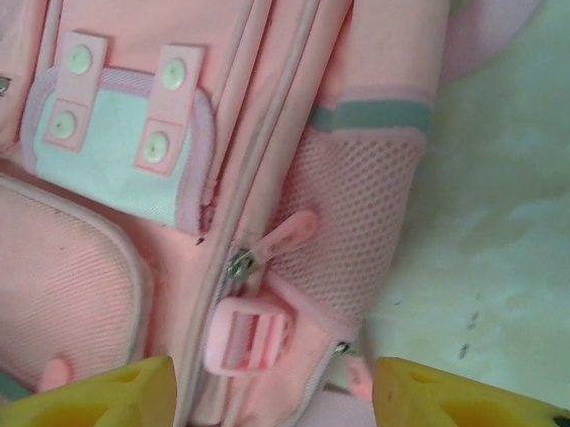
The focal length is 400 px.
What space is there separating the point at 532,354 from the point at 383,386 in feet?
0.369

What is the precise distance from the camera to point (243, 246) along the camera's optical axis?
16.5 centimetres

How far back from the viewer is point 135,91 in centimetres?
18.9

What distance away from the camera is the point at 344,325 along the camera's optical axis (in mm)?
158

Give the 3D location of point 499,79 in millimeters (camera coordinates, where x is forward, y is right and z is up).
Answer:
(182, 96, 60)

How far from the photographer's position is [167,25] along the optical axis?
186 mm

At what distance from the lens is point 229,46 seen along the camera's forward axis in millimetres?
173

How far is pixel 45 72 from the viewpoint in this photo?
0.698ft

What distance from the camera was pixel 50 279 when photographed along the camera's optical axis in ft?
0.618

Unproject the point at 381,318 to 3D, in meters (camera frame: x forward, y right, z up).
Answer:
(0.187, 0.045, -0.049)

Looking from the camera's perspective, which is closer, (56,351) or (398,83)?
(398,83)

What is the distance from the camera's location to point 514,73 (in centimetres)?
18.0

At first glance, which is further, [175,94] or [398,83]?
[175,94]

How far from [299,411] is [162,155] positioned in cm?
12.7

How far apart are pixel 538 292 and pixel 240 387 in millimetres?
135

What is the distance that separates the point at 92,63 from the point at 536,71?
208 millimetres

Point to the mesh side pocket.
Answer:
(353, 223)

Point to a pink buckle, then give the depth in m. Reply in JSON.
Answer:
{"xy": [247, 339], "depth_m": 0.167}
